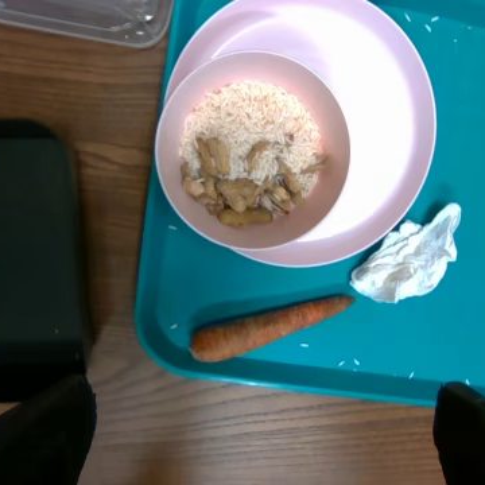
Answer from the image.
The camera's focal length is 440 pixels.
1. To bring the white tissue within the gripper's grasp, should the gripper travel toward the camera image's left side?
No.
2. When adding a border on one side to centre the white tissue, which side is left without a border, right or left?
Left.
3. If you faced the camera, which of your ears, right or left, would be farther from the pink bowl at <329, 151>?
Right.
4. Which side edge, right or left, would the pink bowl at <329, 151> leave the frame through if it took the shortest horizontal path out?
Right.
